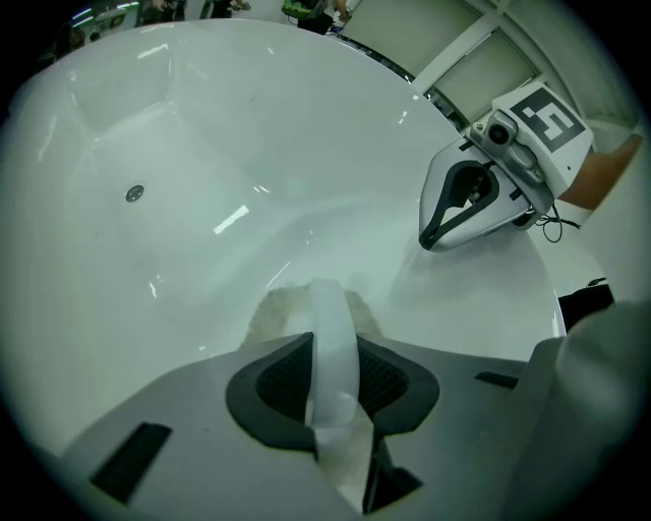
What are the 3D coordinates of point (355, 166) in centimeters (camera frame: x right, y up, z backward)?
(7.2, 22.8, -34.3)

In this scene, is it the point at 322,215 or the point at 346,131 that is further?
the point at 322,215

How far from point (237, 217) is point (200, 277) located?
18.7 centimetres

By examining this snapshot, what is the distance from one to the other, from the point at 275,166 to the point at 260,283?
0.345 meters

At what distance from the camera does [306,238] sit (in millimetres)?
432

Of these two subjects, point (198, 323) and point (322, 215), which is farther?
point (322, 215)

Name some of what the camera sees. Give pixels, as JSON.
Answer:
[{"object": "white cloth", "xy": [305, 305]}]

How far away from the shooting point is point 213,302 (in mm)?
294

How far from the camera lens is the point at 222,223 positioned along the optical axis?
363 mm

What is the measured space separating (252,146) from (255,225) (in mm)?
271

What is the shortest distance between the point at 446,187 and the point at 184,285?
46.9cm

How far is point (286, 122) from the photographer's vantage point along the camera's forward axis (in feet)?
1.070

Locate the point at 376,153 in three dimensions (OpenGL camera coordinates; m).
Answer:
(0.116, 0.243, -0.303)

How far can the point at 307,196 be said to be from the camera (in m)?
0.435

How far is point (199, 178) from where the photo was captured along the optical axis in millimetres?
361

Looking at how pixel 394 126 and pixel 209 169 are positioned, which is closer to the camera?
pixel 394 126

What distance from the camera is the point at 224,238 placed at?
35.5 centimetres

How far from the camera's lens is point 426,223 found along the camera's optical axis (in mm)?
106
